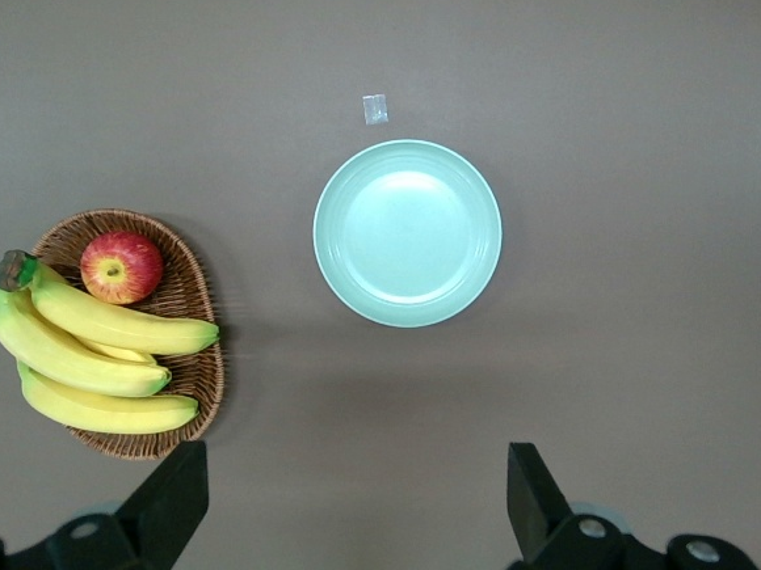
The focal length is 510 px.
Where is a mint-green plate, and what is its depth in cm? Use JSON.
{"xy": [410, 231], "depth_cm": 55.3}
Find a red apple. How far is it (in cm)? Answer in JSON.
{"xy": [120, 267], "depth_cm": 48.8}
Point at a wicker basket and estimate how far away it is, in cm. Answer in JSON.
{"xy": [194, 292], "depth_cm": 54.0}
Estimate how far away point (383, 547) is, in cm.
59.8
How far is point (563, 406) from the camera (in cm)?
57.3
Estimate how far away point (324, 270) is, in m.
0.539
